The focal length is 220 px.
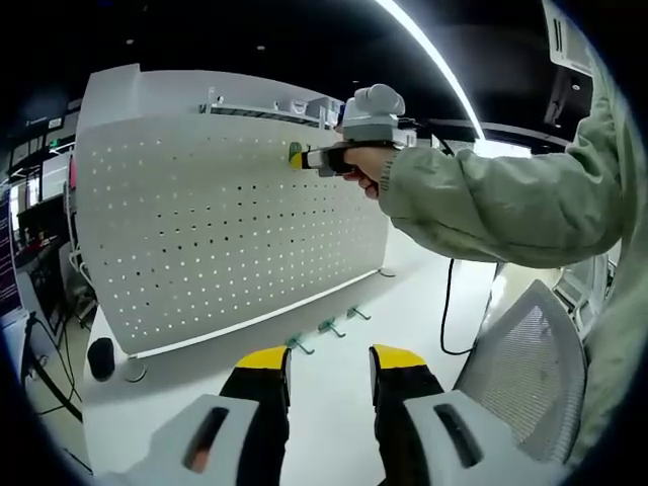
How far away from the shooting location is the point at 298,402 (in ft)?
0.76

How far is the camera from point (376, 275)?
629 millimetres

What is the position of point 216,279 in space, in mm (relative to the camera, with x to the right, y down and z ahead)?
(-182, 53, 315)

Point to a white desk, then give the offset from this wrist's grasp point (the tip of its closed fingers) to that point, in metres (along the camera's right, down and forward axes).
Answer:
(425,304), offset (0.247, 0.090, 0.357)

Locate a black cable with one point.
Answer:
[447, 304]

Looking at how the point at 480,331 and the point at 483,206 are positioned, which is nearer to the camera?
the point at 483,206

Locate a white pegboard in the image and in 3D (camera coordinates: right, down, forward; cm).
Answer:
(223, 233), at (-16.1, -2.2, 30.5)

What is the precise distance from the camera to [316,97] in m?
3.02

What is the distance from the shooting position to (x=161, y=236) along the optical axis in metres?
0.24

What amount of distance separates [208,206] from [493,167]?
357mm

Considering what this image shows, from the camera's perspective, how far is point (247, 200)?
1.043ft

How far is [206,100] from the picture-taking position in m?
1.90

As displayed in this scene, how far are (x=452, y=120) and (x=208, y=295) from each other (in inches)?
226.36

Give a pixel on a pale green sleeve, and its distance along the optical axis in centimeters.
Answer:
(506, 203), 14.1 centimeters

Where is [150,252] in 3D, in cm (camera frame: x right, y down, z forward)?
(-25.1, 0.7, 22.8)

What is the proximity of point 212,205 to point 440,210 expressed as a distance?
295mm

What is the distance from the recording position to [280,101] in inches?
103.37

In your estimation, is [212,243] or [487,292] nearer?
[212,243]

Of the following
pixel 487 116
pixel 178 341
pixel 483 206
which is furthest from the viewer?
pixel 487 116

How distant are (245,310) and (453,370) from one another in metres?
0.39

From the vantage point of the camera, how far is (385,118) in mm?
209
